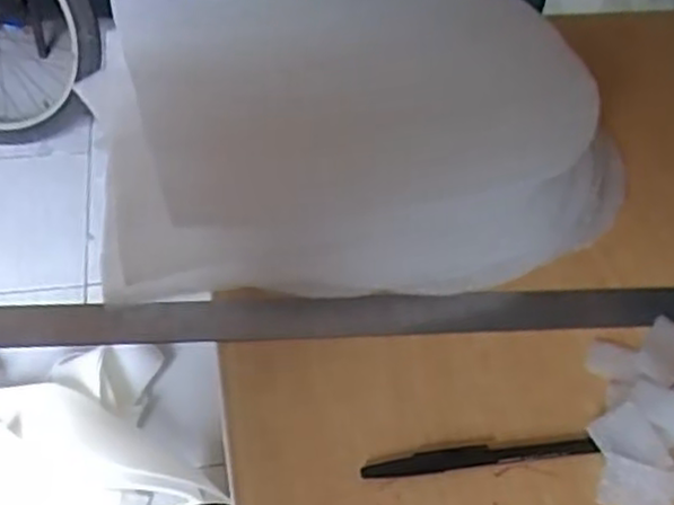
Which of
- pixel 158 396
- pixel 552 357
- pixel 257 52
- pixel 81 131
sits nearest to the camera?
pixel 552 357

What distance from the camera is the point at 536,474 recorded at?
39.5 centimetres

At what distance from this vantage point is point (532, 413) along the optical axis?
42.2cm

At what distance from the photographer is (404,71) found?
557mm

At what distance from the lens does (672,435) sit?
402 mm

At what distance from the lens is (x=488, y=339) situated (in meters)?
0.458

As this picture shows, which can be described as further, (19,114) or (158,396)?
(19,114)

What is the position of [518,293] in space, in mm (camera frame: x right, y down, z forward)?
(109, 25, 480)

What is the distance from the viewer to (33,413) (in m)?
1.147

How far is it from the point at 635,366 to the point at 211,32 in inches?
14.77

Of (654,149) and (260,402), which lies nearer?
(260,402)

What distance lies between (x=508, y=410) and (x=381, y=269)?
105 mm

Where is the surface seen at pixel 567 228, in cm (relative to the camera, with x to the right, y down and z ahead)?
(14.3, -1.5, 49.6)

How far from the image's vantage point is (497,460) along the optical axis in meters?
0.395

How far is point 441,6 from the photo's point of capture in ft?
1.985

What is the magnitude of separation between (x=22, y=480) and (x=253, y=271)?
0.839 m

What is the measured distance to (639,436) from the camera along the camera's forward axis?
0.397 meters

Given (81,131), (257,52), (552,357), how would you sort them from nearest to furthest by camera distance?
(552,357)
(257,52)
(81,131)

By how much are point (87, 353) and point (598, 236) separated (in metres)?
0.932

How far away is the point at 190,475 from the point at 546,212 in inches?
31.83

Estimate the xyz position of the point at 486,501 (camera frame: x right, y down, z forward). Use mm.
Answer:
(71, 120, 385)

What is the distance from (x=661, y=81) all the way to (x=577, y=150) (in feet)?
0.735

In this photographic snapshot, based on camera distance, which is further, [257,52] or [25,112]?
[25,112]
